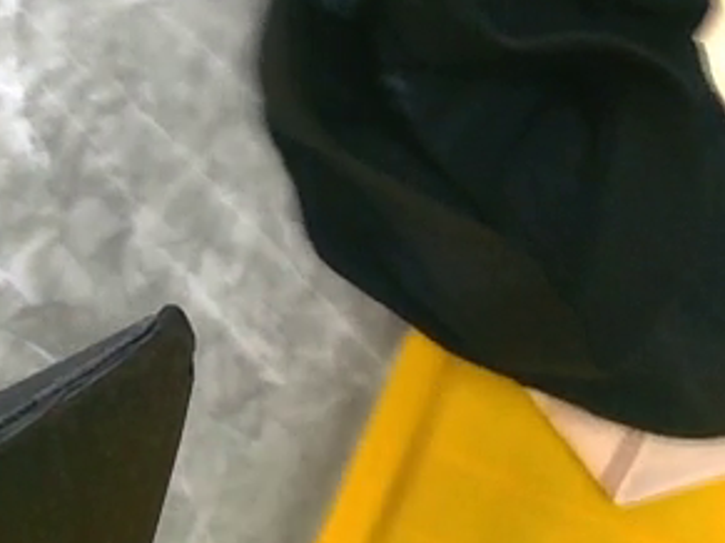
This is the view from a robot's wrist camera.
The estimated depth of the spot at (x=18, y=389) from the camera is 117 millimeters.
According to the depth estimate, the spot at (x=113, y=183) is 346 millimeters from the camera.
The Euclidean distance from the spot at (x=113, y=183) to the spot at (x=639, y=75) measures 189 millimeters.
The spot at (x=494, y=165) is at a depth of 260 millimeters.
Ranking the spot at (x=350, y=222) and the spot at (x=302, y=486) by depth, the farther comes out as the spot at (x=302, y=486).
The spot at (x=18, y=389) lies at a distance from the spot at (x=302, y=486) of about 208 millimeters.
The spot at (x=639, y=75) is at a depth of 238 millimeters.
